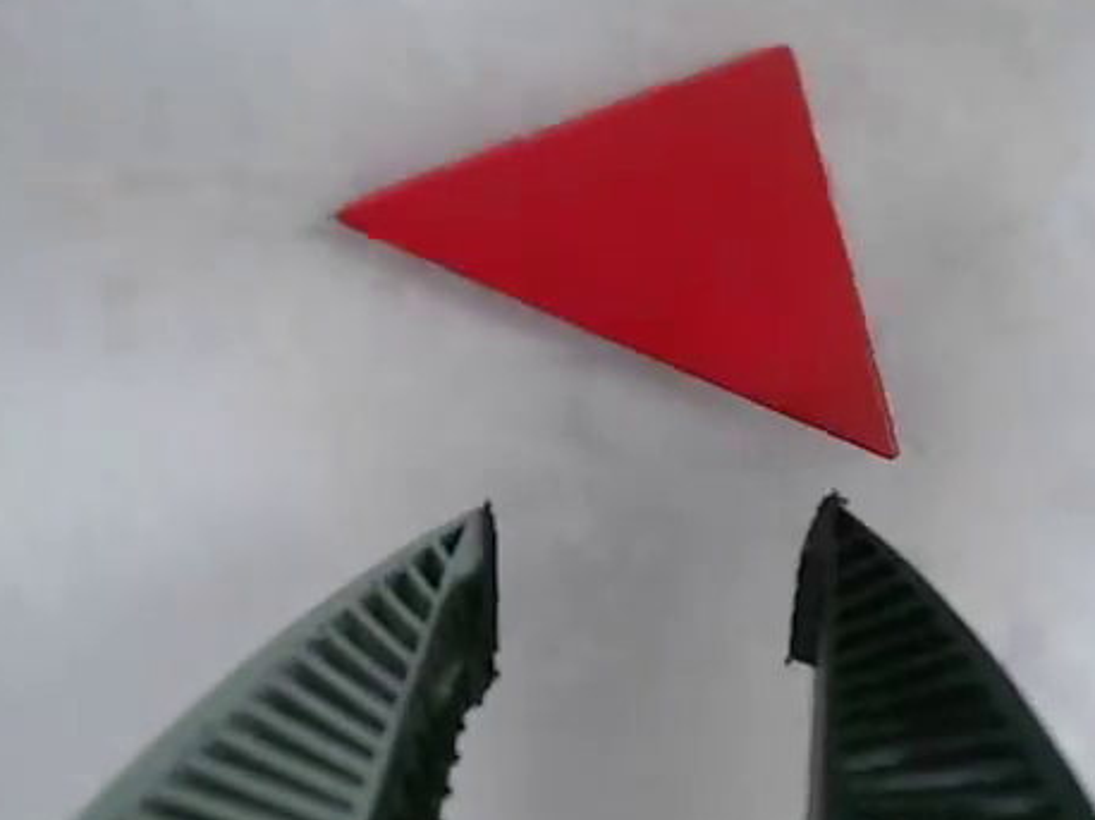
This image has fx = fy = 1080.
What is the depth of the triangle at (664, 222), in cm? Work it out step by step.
True span ~ 4.4 cm
Edges: (614, 340), (736, 57)
Span in pixels = sqrt((736 - 614)**2 + (340 - 57)**2) = 308 px
Depth = focal length * true span / span in pixels = 1080 * 4.4 / 308 = 15.4 cm
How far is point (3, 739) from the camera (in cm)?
19.3
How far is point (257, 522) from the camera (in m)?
0.178
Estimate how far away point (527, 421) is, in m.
0.173
